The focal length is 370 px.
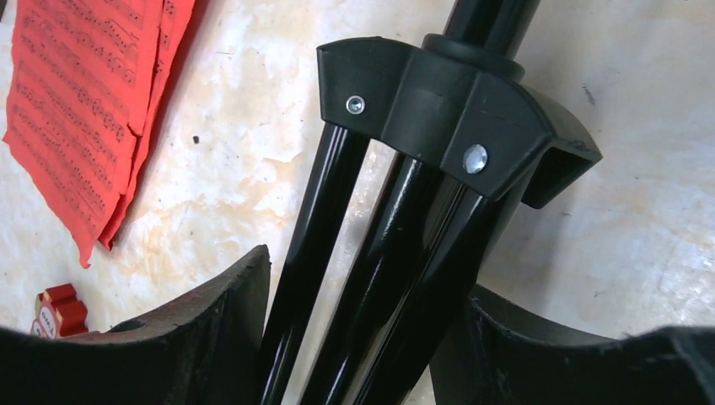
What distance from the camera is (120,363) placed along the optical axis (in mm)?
51

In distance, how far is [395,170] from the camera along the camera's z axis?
0.10 meters

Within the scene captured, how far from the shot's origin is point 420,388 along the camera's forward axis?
0.16m

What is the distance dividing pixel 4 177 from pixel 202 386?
448 millimetres

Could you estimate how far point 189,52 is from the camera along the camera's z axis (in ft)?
0.69

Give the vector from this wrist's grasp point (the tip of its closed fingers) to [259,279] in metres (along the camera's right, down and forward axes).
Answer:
(-0.030, 0.005, -0.025)

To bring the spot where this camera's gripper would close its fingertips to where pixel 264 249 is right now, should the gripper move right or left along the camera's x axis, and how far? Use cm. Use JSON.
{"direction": "left", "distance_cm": 3.2}

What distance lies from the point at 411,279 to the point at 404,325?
0.49 inches

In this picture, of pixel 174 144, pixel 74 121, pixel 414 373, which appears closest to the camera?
pixel 414 373

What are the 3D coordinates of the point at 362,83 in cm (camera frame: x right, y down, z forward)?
(0.1, -3.0, 9.1)

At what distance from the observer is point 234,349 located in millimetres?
100

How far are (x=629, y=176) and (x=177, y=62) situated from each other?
0.761ft

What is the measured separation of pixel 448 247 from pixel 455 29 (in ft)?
0.18

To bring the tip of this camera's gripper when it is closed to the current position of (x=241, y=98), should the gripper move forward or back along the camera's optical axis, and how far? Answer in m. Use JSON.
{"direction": "forward", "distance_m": 0.045}

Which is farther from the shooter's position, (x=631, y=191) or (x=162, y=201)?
(x=162, y=201)

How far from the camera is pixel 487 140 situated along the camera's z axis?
79 mm

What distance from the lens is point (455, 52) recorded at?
86 mm

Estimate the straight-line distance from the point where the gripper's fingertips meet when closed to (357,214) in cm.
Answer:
2.3

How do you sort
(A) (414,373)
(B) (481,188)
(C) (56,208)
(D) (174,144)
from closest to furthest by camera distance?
(B) (481,188) < (A) (414,373) < (D) (174,144) < (C) (56,208)

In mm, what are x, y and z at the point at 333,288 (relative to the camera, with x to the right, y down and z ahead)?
(-12, 40, 177)

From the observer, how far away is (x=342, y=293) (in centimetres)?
10.8

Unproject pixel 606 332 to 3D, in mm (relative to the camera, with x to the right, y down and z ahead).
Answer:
(84, 43, 122)

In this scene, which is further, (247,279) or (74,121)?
(74,121)

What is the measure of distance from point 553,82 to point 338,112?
3.07 inches

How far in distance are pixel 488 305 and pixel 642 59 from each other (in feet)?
0.30

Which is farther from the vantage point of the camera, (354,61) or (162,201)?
(162,201)

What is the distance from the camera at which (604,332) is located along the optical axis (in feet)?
0.40
